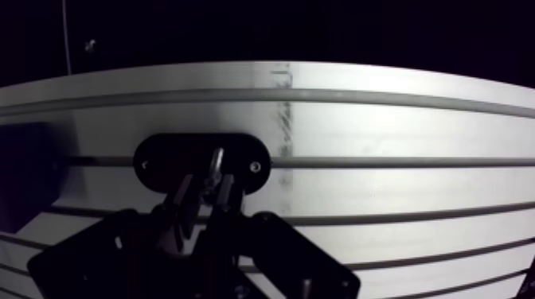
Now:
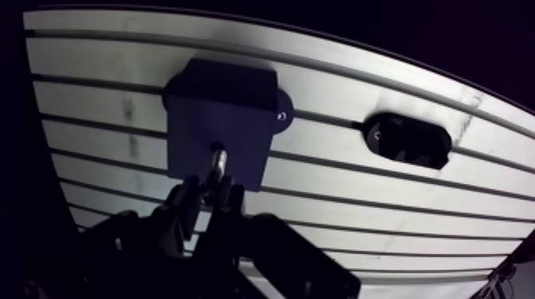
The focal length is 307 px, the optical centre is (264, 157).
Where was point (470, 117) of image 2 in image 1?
[285, 105]
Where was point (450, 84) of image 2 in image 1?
[222, 69]
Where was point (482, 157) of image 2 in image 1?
[357, 165]
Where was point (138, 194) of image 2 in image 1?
[11, 264]
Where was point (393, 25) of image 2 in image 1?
[123, 31]
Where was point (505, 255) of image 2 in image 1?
out of view
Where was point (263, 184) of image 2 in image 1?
hidden
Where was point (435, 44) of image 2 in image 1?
[177, 29]
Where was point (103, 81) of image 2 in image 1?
out of view
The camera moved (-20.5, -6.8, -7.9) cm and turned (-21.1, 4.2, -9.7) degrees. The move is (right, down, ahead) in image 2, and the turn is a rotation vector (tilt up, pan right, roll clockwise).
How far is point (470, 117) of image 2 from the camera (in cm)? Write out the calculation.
Match in image 1: (285, 105)
Lens distortion: too large to triangulate
Estimated depth ~ 26.8 cm
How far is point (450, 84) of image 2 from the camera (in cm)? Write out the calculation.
Match in image 1: (222, 69)
Lens distortion: too large to triangulate
Estimated depth ~ 24.8 cm
